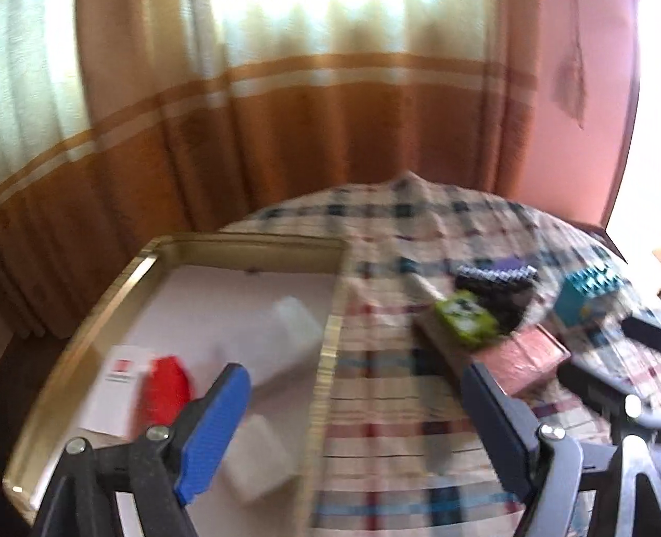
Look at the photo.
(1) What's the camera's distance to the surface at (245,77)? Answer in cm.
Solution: Around 51.2 centimetres
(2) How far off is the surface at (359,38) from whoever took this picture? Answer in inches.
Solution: Around 20.1 inches
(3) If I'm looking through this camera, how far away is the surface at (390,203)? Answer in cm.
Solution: Around 38.7 centimetres
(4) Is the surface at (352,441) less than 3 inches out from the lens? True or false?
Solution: False
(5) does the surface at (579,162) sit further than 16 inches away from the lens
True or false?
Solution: True
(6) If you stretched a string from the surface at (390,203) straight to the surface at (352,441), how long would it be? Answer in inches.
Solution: Around 11.4 inches
